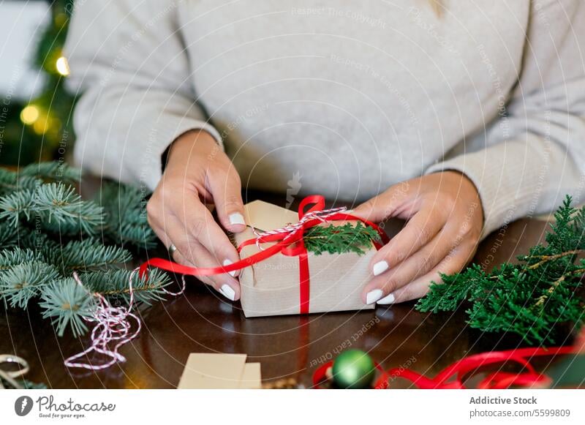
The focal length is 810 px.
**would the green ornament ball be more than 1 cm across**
Yes

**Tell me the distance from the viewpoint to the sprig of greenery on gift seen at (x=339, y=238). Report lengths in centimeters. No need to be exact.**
51

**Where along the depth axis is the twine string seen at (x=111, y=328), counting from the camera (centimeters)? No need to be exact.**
52

